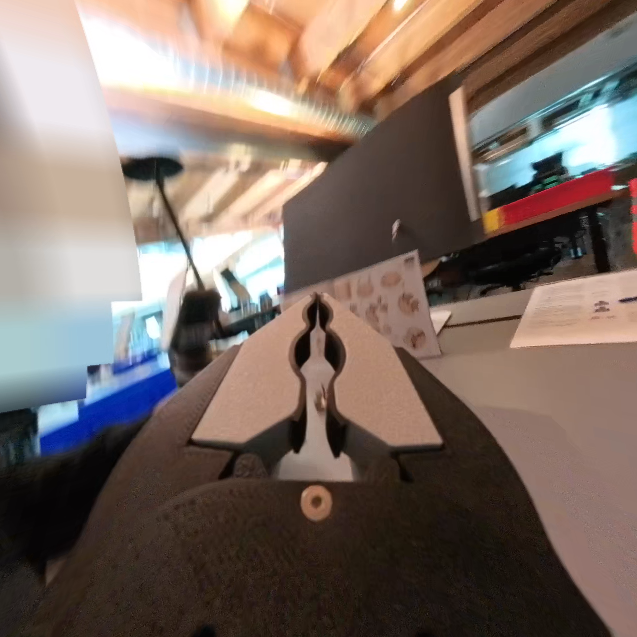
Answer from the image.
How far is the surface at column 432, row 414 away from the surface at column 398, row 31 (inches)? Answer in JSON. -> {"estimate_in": 199.4}
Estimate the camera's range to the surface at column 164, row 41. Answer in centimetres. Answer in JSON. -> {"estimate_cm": 189.0}
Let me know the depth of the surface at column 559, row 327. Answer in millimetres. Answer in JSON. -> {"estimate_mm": 364}
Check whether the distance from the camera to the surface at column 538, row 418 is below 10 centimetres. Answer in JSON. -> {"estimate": false}
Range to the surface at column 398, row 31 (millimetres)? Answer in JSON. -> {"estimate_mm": 3402}
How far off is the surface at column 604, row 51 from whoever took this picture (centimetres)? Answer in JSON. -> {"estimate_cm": 412.4}
